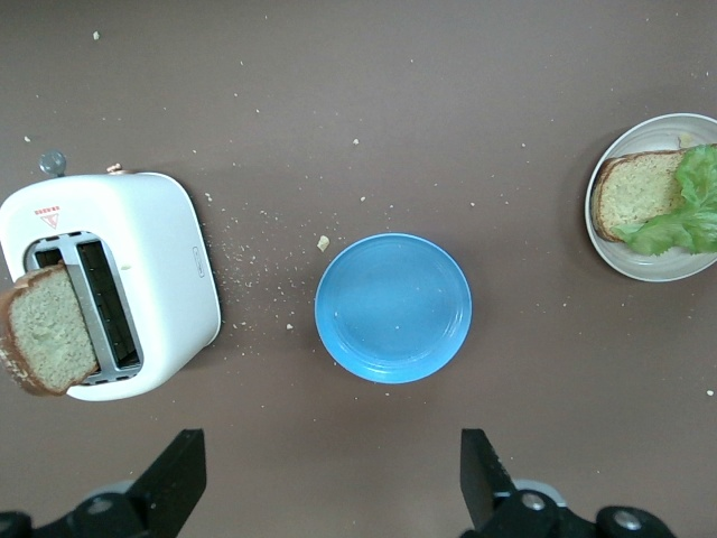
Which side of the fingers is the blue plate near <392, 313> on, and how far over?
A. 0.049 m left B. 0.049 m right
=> B
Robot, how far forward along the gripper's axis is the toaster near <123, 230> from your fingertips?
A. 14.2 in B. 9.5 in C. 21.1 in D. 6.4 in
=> B
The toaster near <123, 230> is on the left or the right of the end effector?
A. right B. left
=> B
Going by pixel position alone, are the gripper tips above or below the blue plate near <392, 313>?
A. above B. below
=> B
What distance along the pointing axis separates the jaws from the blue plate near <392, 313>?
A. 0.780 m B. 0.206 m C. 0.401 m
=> C
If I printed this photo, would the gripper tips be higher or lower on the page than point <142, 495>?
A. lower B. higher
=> B
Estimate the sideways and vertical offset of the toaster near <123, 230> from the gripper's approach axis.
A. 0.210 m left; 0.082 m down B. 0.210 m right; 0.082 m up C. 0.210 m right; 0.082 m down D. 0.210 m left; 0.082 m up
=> D
